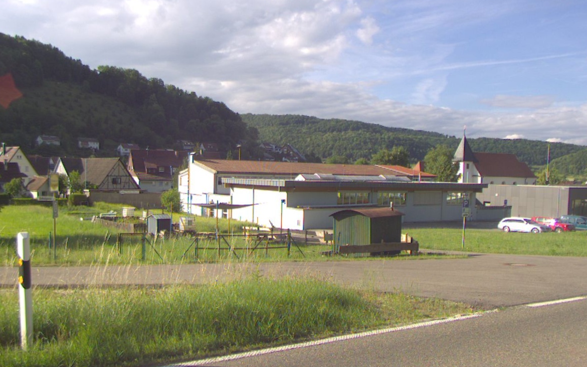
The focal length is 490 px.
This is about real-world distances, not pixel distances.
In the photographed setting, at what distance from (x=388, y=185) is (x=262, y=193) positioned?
51.1 ft

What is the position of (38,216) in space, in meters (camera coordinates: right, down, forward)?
(-24.75, 3.02, 44.92)

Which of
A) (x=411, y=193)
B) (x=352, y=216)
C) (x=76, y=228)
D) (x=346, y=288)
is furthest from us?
(x=411, y=193)

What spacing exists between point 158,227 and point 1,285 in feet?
76.3

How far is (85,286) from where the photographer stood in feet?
36.1

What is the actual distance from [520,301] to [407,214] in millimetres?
56461

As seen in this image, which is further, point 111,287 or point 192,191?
point 192,191

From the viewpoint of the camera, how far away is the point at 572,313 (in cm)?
709

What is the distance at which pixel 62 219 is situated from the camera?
1665 inches

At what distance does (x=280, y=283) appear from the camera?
6.59 meters

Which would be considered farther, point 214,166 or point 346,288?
point 214,166

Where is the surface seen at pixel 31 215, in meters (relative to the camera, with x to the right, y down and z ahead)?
(-25.12, 2.97, 44.30)

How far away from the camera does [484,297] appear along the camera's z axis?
8.10 meters

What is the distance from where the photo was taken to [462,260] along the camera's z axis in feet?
51.3

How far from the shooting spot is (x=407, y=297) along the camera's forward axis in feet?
28.4

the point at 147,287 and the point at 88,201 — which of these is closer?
the point at 147,287

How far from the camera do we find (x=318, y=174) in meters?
61.8

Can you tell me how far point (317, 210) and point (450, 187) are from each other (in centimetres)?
2399

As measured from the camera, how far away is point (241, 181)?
6035cm

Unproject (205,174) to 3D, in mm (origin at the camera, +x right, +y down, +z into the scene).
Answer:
(-12581, -1257, 68553)

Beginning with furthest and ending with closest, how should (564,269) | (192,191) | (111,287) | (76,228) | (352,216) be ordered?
(192,191) > (76,228) > (352,216) > (564,269) > (111,287)

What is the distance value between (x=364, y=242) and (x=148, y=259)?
29.2ft

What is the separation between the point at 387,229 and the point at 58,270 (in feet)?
46.5
